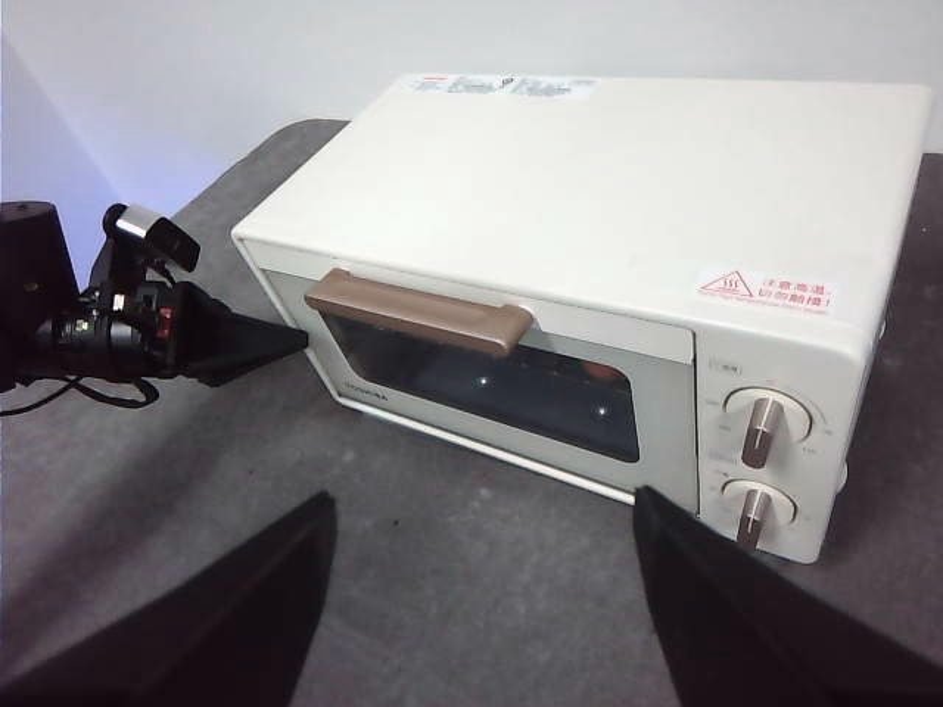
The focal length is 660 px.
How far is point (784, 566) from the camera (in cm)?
40.3
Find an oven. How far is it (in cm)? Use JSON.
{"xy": [590, 177], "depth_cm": 36.9}
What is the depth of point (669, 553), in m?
0.101
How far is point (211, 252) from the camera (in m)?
0.810
